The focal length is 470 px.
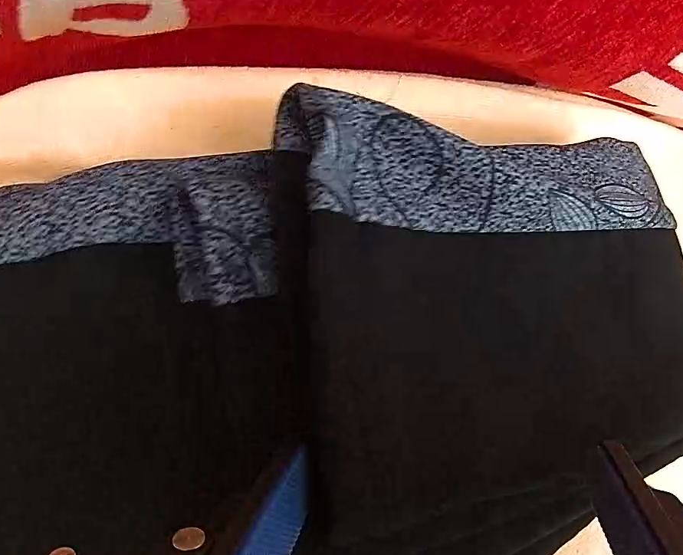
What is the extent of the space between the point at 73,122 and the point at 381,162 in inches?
4.90

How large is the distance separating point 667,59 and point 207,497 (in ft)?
0.926

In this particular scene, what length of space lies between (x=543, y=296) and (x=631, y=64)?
14.2 centimetres

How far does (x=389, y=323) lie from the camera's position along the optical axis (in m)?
0.129

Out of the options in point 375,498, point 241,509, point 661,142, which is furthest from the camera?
point 661,142

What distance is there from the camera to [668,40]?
6.65 inches

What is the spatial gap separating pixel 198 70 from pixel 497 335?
15.3 cm

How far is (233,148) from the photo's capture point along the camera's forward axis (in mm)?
180

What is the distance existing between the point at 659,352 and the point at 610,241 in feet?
0.196

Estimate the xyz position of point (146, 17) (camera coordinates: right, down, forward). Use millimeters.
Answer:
(-74, -91, 139)

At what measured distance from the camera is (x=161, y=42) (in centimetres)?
15.4

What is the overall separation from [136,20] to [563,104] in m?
0.224

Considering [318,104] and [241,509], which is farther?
[318,104]

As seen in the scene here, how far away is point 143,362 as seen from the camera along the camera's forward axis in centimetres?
13.7

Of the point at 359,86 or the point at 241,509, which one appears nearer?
the point at 241,509

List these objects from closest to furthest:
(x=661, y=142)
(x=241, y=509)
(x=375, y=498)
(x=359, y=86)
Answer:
1. (x=241, y=509)
2. (x=375, y=498)
3. (x=359, y=86)
4. (x=661, y=142)

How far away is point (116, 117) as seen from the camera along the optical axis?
16.4 cm

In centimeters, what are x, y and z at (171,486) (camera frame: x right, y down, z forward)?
(-5.7, 6.3, 13.2)

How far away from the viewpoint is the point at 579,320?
16.0 centimetres

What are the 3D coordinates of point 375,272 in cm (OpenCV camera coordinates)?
(1.0, -0.1, 13.3)

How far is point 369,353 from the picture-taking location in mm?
125

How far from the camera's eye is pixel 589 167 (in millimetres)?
191
